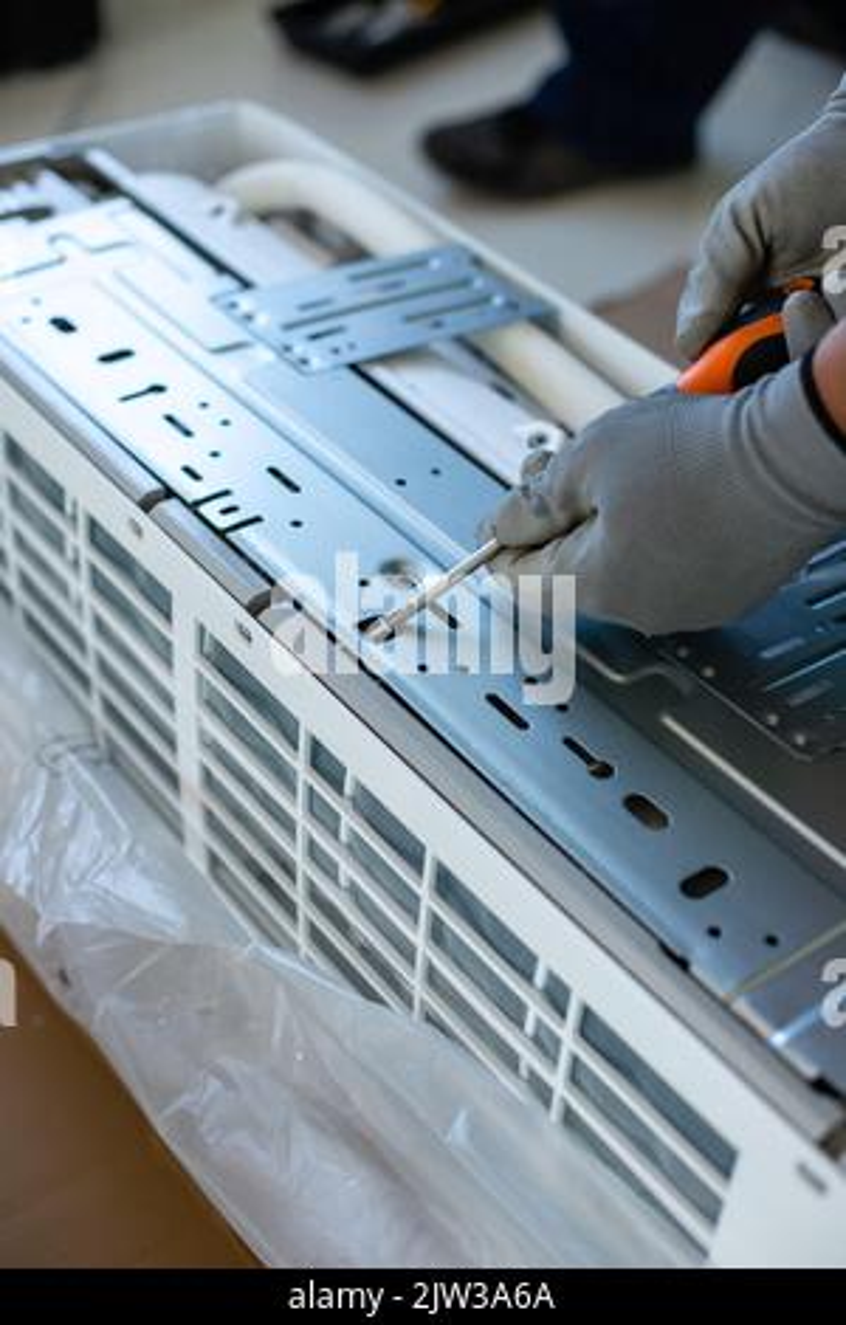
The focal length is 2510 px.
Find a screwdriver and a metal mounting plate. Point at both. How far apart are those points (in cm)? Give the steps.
Screwdriver: pixel (703, 379), depth: about 103.1 cm
Metal mounting plate: pixel (382, 308), depth: about 123.8 cm
Offset in the image plane: about 14.7 cm
Depth offset = 123.8 - 103.1 = 20.7 cm
Straight-line distance = sqrt(offset in the image plane^2 + depth offset^2) = sqrt(14.7^2 + 20.7^2) = 25.4 cm
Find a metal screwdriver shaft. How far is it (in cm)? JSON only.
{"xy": [432, 593], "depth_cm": 104.2}
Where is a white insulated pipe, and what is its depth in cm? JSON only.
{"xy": [410, 235], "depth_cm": 132.4}
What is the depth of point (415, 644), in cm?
103.8
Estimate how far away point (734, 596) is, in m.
0.995
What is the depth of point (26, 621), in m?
1.278
